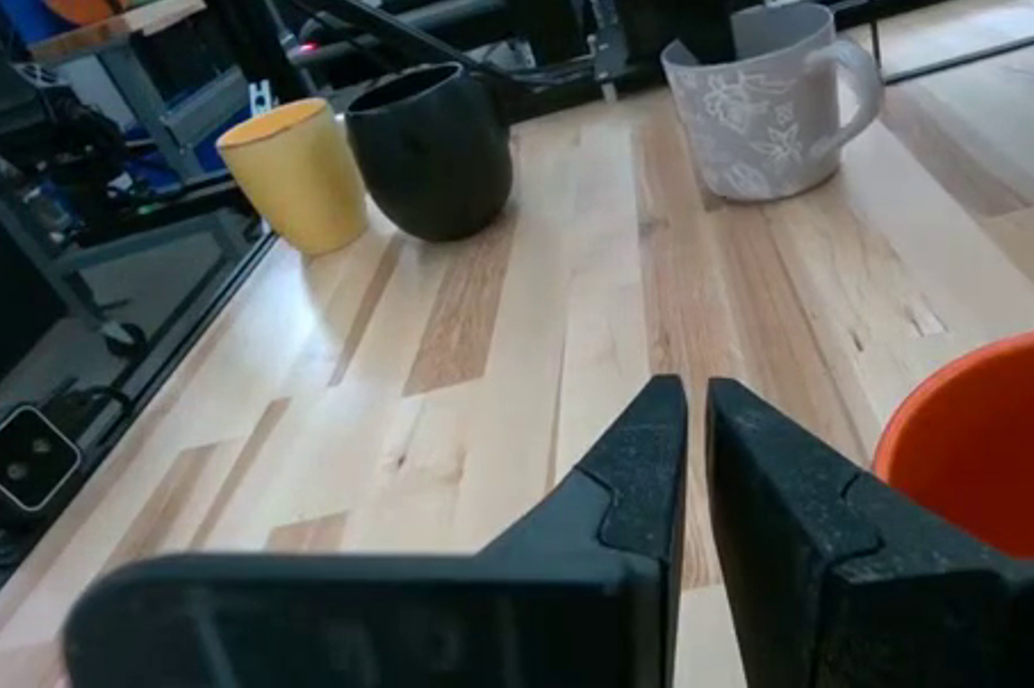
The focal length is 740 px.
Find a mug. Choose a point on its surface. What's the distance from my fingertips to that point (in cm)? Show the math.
Where the fingertips would meet: at (697, 409), depth ≈ 10.9 cm
Mug: at (761, 99), depth ≈ 42.1 cm
Ahead = object depth - fingertip depth = 42.1 - 10.9 = 31.2 cm
Right of the fingertips ≈ 6.7 cm
Down from the fingertips ≈ -12.3 cm
Straight-line distance = √(ahead² + right² + down²) = √(31.2² + 6.7² + (-12.3)²) = 34.2 cm
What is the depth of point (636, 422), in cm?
8.7
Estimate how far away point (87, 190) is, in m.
0.751
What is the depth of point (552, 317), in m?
0.418
